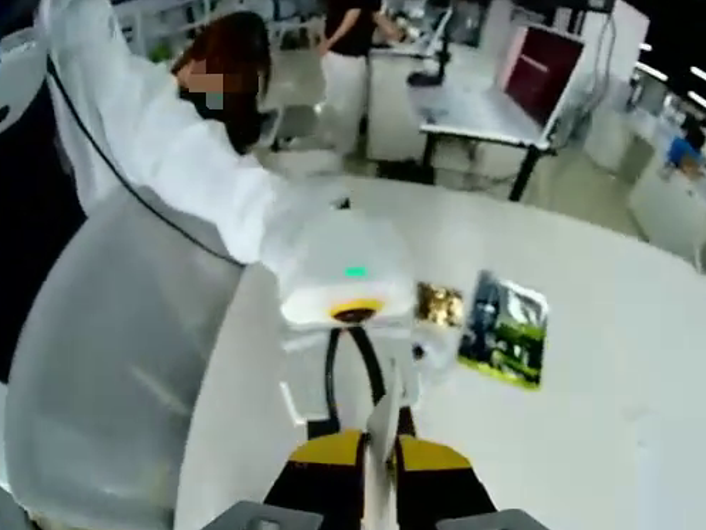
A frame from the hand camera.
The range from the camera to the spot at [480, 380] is 12in.
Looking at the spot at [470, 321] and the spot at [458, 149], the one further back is the spot at [458, 149].
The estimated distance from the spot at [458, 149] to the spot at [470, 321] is 77in.
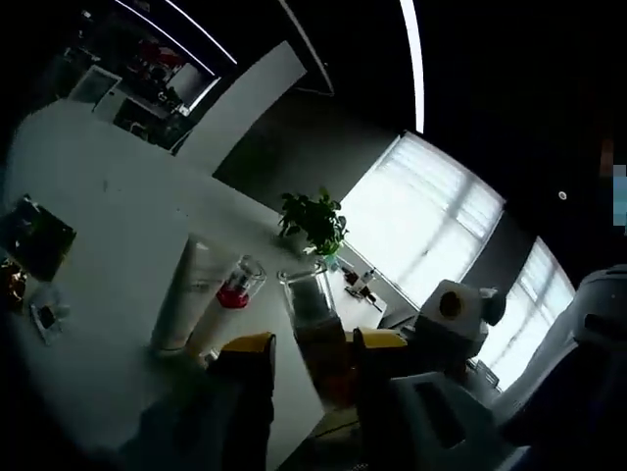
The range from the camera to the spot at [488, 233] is 75in.
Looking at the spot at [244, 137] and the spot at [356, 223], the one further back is the spot at [244, 137].
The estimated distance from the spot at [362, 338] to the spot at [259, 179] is 132in.
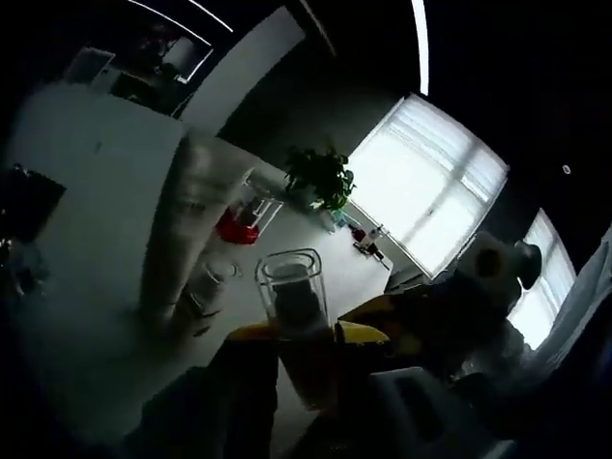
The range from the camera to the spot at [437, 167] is 80in.
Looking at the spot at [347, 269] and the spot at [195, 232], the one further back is the spot at [347, 269].
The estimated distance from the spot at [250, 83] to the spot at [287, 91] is 31in.
